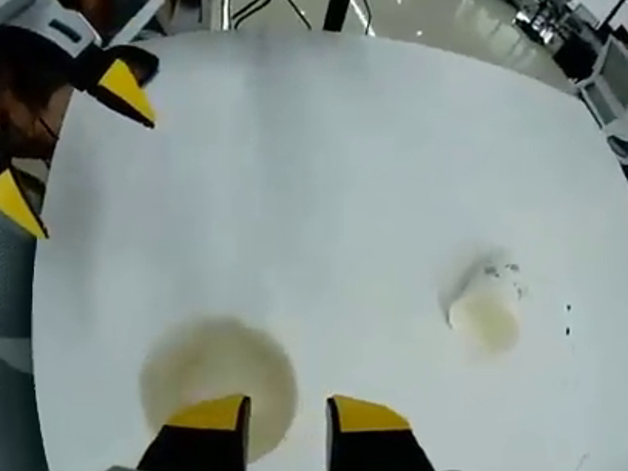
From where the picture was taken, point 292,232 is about 29 centimeters away.
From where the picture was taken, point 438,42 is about 192 centimeters away.
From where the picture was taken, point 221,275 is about 26 centimeters away.
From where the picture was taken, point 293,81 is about 38 centimeters away.
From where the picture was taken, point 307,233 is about 30 centimeters away.
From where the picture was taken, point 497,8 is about 290 centimeters away.
